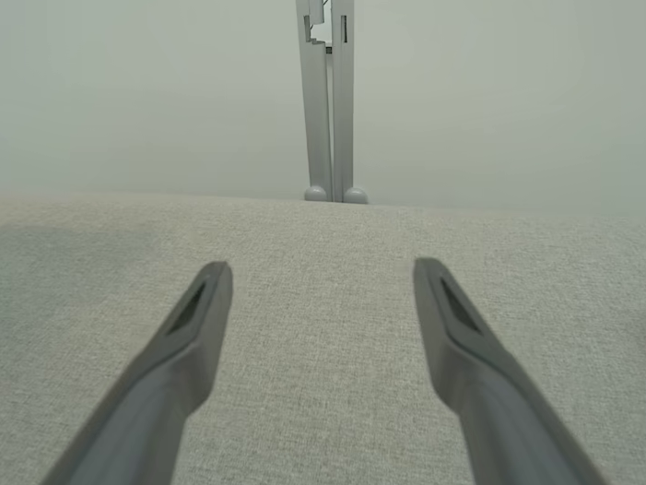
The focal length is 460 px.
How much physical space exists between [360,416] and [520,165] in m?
0.554

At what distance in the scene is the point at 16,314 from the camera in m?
0.319

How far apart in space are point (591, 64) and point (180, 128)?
615mm

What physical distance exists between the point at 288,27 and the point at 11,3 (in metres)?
0.469

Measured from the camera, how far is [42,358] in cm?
28.3

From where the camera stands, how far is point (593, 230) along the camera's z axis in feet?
1.324

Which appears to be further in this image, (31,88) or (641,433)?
(31,88)

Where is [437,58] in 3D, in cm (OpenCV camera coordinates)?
(15.6, -25.1, 62.3)

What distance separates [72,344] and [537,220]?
39.3cm

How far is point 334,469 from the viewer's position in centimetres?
22.1

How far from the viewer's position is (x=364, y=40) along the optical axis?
0.630 meters

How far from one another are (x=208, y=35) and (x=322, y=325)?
0.544 metres

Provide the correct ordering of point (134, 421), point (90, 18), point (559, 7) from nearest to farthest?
point (134, 421)
point (559, 7)
point (90, 18)

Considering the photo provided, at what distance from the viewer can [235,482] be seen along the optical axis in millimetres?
217

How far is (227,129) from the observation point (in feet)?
2.448

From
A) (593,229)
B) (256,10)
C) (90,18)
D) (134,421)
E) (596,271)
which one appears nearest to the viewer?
(134,421)

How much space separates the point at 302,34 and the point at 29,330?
521mm

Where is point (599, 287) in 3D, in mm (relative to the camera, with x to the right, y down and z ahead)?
(197, 32, 329)

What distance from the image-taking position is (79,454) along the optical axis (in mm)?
60

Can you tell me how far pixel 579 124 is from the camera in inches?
24.95

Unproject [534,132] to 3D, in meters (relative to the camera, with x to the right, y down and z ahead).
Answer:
(0.298, -0.156, 0.651)

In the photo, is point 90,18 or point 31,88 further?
point 31,88

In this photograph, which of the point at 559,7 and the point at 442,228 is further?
the point at 559,7
